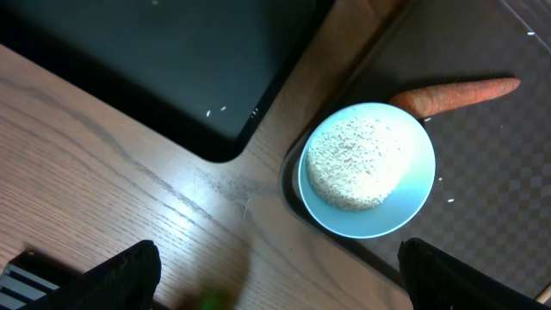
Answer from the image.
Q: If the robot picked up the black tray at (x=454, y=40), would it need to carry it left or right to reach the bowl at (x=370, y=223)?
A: Left.
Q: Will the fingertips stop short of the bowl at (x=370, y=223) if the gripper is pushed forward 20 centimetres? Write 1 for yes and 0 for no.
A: 0
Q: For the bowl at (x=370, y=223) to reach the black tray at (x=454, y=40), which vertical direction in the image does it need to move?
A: Up.
